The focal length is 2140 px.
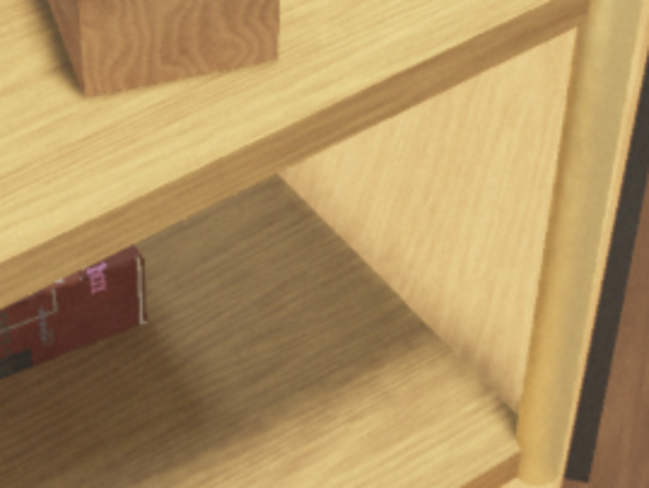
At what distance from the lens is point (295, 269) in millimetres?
626

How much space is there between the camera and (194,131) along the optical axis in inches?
16.74

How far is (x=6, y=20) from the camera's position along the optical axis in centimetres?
44.6

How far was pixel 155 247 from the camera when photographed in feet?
2.07

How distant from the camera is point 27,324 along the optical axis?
584 millimetres

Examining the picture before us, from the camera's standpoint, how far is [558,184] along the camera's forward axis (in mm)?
509

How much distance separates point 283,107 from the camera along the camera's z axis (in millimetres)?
431
